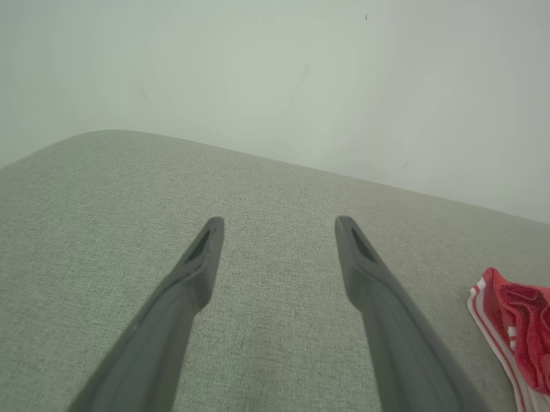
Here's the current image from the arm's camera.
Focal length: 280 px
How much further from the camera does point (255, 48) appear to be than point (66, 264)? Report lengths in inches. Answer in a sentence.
It's 12.6 in deeper.

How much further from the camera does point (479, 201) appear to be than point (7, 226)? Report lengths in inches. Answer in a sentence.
It's 16.3 in deeper.

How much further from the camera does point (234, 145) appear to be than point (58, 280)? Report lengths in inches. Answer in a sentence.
It's 16.7 in deeper.

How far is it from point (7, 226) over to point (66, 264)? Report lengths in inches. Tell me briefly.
Best guess: 3.2 in.

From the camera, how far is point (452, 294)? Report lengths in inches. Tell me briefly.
Estimated at 9.9 in.

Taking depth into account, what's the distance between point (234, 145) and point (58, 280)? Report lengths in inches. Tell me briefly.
About 18.5 in apart.

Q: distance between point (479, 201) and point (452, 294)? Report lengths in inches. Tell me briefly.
approx 20.5 in

